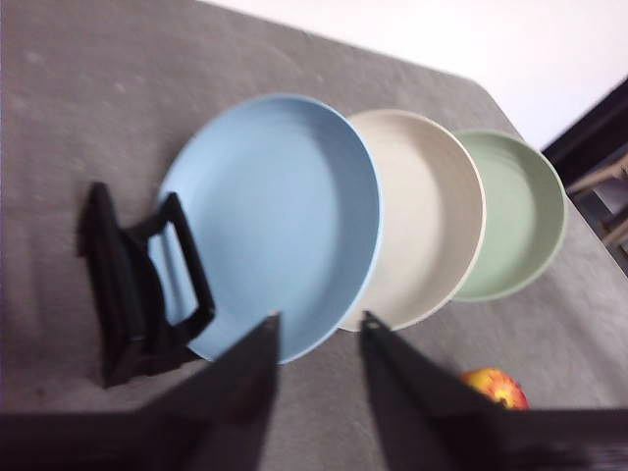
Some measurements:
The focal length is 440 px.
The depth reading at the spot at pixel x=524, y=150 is 50.0 cm.
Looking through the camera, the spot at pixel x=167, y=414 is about 7.3 cm away.
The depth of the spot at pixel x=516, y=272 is 47.0 cm.
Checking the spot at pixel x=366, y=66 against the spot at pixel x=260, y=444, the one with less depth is the spot at pixel x=260, y=444.
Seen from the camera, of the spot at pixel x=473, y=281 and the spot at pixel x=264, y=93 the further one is the spot at pixel x=264, y=93.
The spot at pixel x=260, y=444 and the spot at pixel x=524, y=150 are 48.1 cm apart.
